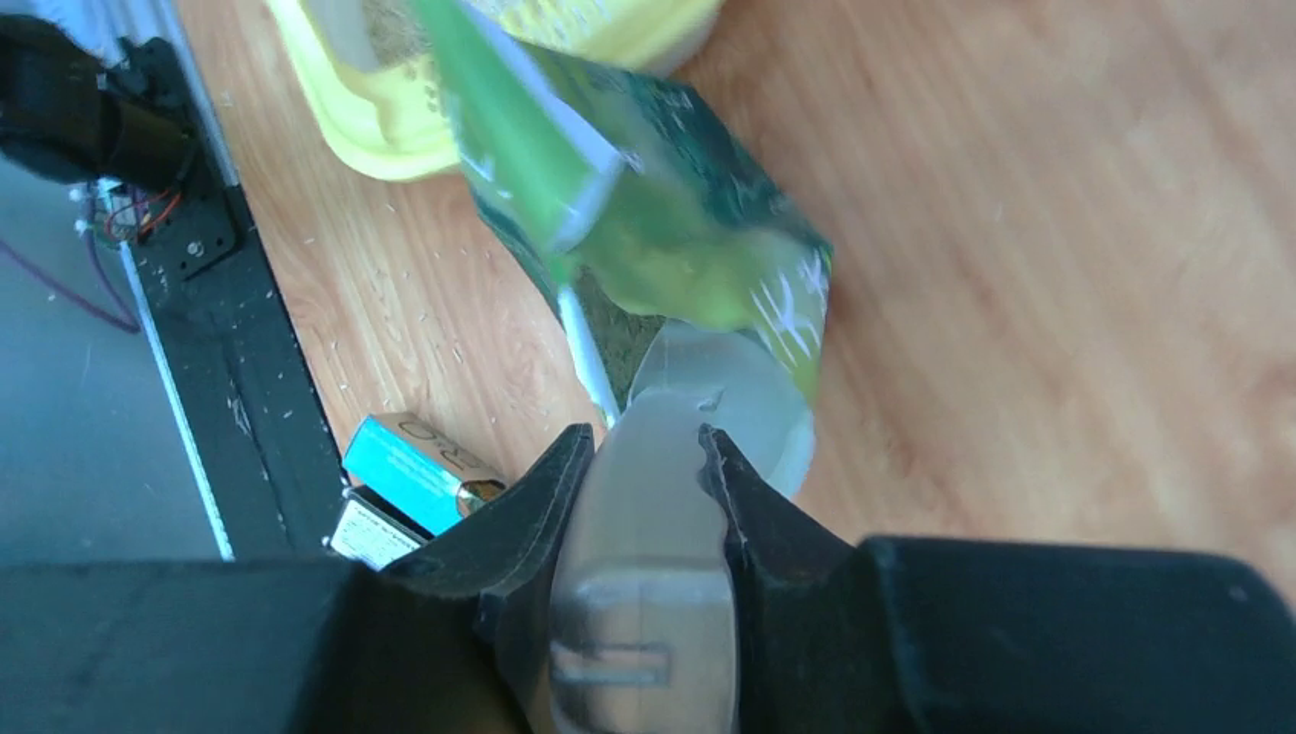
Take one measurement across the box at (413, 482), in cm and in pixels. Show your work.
Physical size ≈ 5.5 cm
Edge pixels: (396, 508), (445, 438)
Apparent size = √((445 - 396)² + (508 - 438)²) = 85 px
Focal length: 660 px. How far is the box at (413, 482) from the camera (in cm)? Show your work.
Depth = focal length · physical size / apparent size = 660 · 5.5 / 85 = 42.7 cm
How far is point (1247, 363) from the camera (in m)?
0.34
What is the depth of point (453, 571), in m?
0.07
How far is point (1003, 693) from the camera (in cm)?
3.0
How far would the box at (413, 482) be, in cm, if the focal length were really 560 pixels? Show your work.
Depth = focal length · physical size / apparent size = 560 · 5.5 / 85 = 36.2 cm
